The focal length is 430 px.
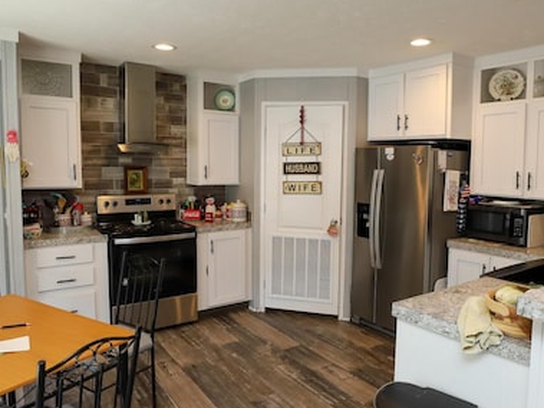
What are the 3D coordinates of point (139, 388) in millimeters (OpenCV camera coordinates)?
(-836, 1176, 2827)

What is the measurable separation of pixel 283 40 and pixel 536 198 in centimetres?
221

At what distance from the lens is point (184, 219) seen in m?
4.36

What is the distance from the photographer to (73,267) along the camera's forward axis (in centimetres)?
343

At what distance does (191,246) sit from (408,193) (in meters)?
1.91

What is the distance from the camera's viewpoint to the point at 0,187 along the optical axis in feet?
10.8

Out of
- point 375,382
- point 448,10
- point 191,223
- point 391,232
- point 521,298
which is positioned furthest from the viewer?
point 191,223

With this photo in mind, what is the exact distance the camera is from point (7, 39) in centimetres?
296

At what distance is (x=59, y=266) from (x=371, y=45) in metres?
2.85

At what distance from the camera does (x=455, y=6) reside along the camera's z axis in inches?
89.8

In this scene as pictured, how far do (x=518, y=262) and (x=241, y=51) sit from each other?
255 cm

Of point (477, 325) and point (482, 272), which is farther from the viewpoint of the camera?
point (482, 272)

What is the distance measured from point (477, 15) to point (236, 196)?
2.79m

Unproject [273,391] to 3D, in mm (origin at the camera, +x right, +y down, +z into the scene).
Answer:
(15, 1187, 2761)

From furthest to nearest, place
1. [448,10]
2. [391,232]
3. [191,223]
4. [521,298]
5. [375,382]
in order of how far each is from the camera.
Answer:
[191,223], [391,232], [375,382], [448,10], [521,298]

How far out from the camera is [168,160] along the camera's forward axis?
4354 mm

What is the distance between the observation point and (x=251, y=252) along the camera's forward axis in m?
4.25

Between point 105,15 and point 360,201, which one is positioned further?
point 360,201

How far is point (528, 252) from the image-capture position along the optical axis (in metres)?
2.91

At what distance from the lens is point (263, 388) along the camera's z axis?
2.80 m

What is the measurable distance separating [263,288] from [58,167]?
209 centimetres

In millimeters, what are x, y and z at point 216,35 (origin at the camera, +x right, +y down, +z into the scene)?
(-375, -1148, 2935)

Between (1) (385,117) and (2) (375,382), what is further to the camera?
(1) (385,117)
